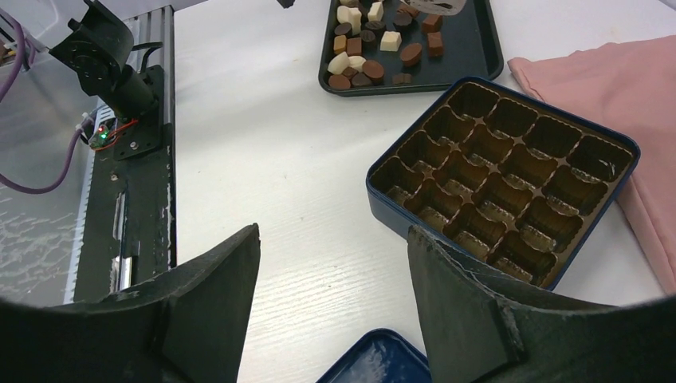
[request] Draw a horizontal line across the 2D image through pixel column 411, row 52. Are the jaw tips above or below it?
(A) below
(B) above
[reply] A
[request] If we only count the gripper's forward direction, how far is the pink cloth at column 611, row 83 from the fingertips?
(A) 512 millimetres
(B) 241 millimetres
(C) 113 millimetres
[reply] B
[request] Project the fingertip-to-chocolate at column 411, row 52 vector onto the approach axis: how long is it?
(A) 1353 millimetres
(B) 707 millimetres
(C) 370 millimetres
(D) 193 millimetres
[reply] C
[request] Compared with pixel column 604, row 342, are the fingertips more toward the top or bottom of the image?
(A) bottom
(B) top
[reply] B
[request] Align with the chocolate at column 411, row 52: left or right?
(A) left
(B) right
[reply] B
